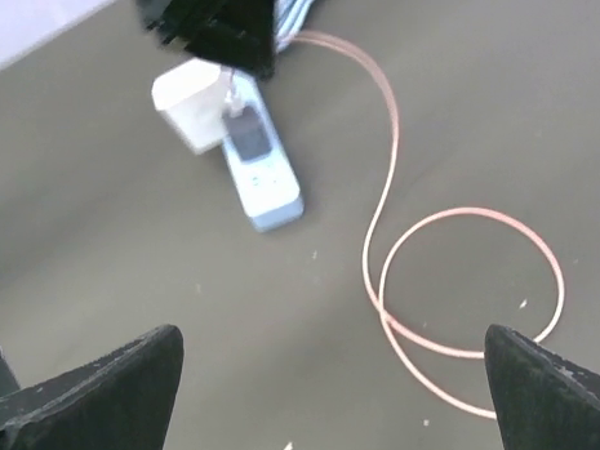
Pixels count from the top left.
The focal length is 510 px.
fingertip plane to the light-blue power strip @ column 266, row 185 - 22.2 cm
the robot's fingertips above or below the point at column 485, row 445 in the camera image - above
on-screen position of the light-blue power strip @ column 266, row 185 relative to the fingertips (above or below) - above
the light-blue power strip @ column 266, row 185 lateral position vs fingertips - left 5.7 cm
